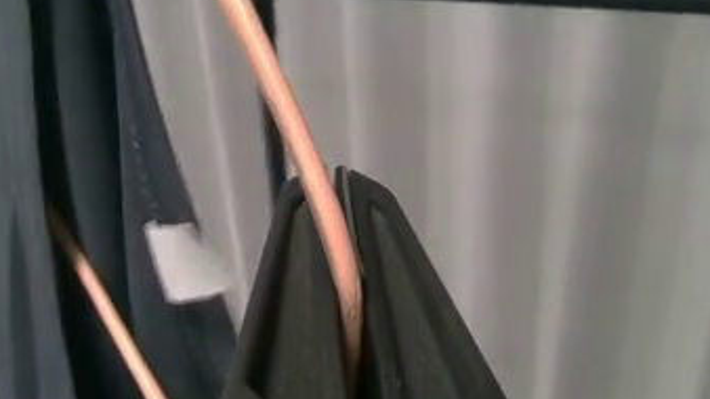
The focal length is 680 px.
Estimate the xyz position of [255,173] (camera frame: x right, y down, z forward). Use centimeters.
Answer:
(-24.3, -6.2, 161.5)

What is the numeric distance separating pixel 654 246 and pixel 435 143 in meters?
0.416

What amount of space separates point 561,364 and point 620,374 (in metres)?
0.112

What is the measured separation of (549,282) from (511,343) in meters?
0.195

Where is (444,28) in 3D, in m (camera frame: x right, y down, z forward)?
(0.149, -0.296, 1.205)

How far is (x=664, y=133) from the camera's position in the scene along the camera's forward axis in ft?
3.620

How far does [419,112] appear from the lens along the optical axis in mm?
1324

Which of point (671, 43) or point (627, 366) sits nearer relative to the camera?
point (671, 43)

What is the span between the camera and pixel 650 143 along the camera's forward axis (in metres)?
1.123

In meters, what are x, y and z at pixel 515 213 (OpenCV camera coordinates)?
(0.293, 0.026, 1.306)

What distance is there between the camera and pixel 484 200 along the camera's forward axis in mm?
1317

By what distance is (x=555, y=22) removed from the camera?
1.104 metres

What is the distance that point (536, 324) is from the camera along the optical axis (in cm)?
141.1

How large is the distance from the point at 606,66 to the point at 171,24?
0.929 metres

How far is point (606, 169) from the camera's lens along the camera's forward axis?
116.5 centimetres

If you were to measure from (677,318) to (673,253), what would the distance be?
0.125 metres

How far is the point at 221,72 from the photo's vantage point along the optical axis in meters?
1.511

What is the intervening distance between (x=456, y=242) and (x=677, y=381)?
461 millimetres

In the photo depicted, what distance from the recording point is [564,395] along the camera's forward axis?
137.9 centimetres
